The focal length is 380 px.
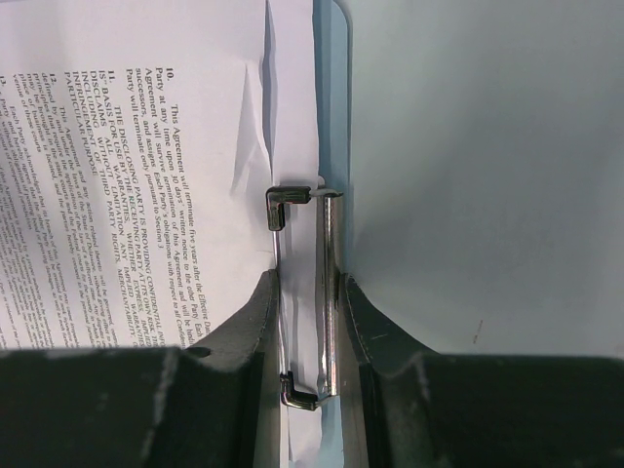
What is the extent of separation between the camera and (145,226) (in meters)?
0.160

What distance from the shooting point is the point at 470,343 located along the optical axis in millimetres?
104

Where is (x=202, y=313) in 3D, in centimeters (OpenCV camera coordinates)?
(-5.0, 3.4, 16.6)

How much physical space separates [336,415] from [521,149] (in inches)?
4.67

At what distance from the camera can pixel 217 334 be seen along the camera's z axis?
0.086 metres

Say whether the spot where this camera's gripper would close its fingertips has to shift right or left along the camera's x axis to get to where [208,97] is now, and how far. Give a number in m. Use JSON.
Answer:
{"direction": "left", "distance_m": 0.036}

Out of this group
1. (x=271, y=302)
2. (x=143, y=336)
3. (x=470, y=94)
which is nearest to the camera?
(x=470, y=94)

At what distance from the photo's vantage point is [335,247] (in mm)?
124

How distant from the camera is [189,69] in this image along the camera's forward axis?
0.128 metres

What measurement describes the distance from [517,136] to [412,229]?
34mm

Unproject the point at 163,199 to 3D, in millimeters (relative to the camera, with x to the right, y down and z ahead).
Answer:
(-61, -15, 152)

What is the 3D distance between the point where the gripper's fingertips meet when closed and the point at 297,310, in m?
0.015

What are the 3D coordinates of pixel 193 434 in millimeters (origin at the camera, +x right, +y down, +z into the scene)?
(-12, 19, 37)

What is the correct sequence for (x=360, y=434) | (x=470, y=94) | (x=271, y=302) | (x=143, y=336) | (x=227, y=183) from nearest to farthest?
(x=360, y=434) → (x=470, y=94) → (x=271, y=302) → (x=227, y=183) → (x=143, y=336)

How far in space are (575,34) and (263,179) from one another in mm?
92

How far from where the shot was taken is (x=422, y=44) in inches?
3.50

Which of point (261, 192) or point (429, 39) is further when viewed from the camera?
point (261, 192)

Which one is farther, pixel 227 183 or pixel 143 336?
pixel 143 336

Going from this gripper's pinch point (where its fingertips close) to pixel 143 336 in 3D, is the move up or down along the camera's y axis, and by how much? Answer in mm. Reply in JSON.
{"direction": "down", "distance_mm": 31}

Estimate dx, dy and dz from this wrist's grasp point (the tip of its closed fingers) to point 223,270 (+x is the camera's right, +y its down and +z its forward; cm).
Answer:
(-3.6, -0.3, 0.5)

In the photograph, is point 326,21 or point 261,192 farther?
point 261,192

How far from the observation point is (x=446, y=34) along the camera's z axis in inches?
3.36

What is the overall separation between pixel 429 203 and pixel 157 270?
0.120 m

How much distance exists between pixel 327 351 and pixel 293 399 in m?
0.027

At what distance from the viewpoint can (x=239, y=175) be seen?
136 millimetres

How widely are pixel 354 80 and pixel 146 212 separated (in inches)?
4.08

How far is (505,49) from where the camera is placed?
79 mm
